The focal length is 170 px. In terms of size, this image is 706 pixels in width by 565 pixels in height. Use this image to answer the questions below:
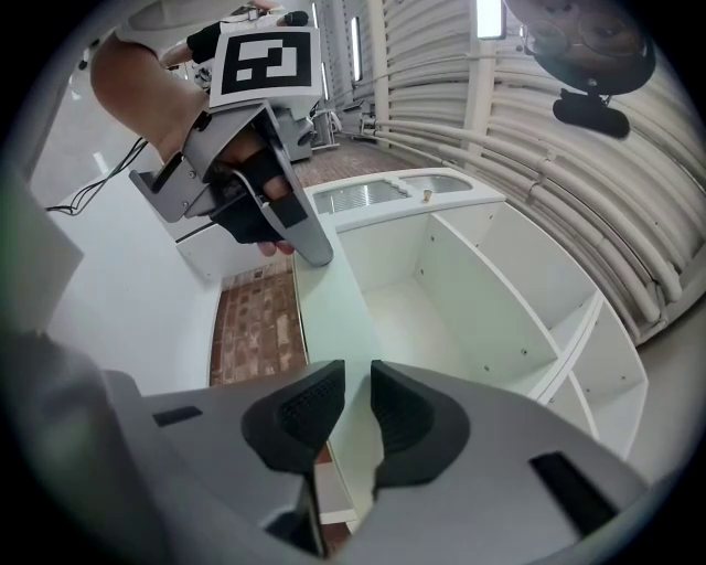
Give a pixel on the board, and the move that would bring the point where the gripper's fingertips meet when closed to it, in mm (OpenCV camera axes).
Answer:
[332, 320], offset (-13, -22, 24)

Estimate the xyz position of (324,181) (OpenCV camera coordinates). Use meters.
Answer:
(-0.292, -0.912, 1.365)

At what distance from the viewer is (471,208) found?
395 mm

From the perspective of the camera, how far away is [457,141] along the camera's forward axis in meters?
1.179

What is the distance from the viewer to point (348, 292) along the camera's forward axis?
5.59 inches

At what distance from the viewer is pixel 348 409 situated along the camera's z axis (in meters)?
0.100

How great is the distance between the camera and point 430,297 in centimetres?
47.5

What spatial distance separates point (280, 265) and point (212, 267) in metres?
0.299

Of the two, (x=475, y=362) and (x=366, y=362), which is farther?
(x=475, y=362)

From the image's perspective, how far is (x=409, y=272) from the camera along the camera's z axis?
527 millimetres

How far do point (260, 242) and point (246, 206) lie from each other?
0.035 m

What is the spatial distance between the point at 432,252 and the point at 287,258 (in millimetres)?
564

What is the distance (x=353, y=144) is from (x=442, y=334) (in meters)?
3.592

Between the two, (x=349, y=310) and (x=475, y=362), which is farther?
(x=475, y=362)

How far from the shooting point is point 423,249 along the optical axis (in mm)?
446

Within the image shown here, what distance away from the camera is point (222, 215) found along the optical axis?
12.7 cm

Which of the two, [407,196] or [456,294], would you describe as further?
[407,196]

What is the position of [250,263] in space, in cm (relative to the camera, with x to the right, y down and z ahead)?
(-43.9, -7.8, 61.9)
